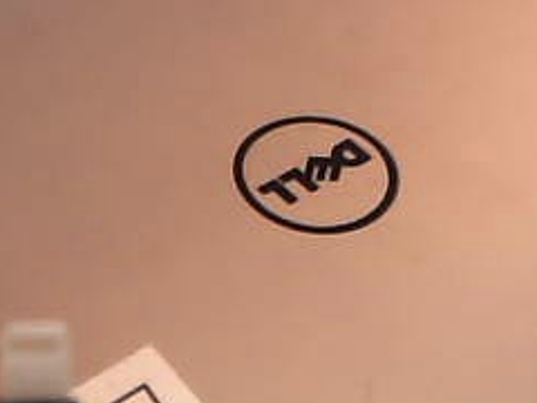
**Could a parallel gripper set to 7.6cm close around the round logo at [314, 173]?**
yes

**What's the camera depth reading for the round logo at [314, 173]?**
24.9cm

